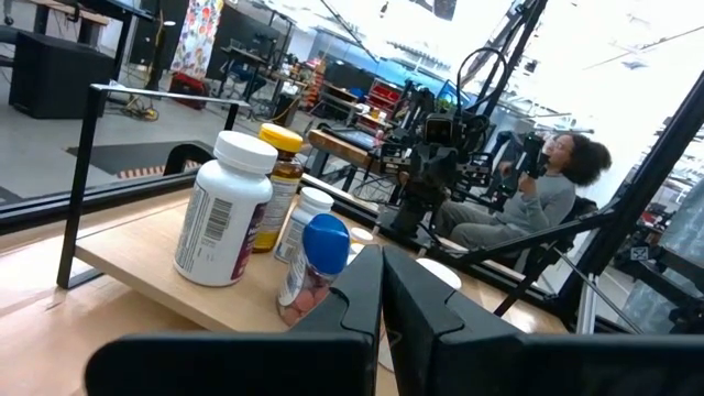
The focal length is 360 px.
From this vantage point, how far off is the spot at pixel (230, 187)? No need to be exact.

About 0.3 metres.

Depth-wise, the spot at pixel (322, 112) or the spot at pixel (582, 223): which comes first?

Looks like the spot at pixel (582, 223).

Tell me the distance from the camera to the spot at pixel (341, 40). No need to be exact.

Roughly 4.9 metres.

